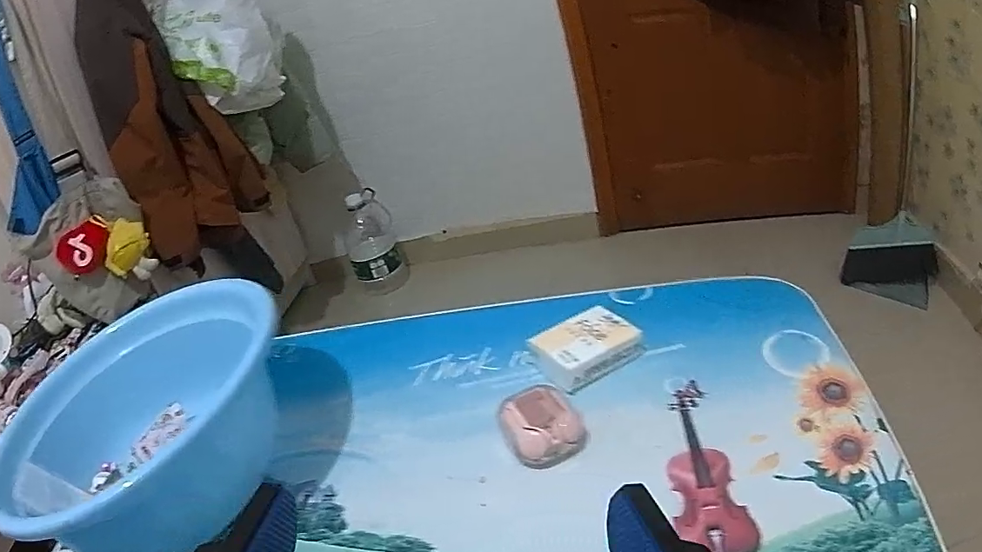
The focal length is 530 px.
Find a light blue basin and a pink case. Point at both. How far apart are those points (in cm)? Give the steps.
Light blue basin: pixel (146, 413), depth ≈ 40.2 cm
Pink case: pixel (542, 426), depth ≈ 28.2 cm
Offset across the image ≈ 31.1 cm
Depth offset = 40.2 − 28.2 = 12.0 cm
Straight-line distance = √(offset across the image² + depth offset²) = √(31.1² + 12.0²) = 33.3 cm
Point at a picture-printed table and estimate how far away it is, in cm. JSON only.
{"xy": [450, 448], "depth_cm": 32.0}
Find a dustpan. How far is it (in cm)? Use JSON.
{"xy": [890, 261], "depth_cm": 100.4}
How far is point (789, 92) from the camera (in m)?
1.183
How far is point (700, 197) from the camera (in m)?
1.459
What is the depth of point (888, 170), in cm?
107.1
